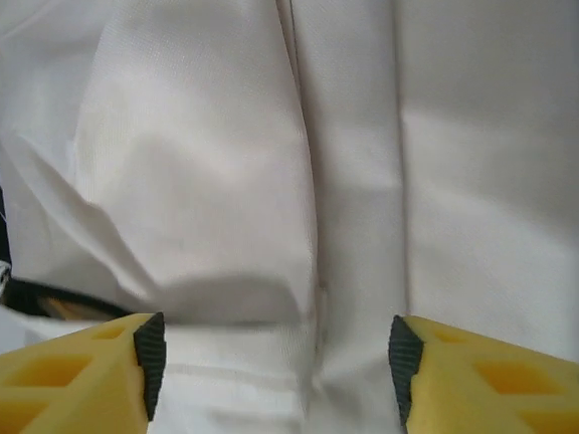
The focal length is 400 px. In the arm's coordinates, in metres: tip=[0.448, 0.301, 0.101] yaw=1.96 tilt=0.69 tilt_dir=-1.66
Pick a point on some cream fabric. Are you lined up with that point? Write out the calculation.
Cream fabric: at (277, 150)
Where the gripper would land, going straight down: (369, 270)
Error right in the picture ≈ -0.031 m
Error up in the picture ≈ 0.041 m
Picture right, in the arm's axes = (cos(yaw), sin(yaw)) = (cos(1.96), sin(1.96)) = (-0.379, 0.925)
Picture up, in the arm's axes = (-sin(yaw), cos(yaw)) = (-0.925, -0.379)
Move = error right × picture right + error up × picture up = -0.031 × (-0.379, 0.925) + 0.041 × (-0.925, -0.379) = (-0.026, -0.044) m
Goal = tip + move = (0.448, 0.301) + (-0.026, -0.044) = (0.422, 0.257) m
Distance to move = √((-0.026)² + (-0.044)²) = 0.051 m
Lined up (within 0.02 m)? 0.051 ≥ 0.02, so no
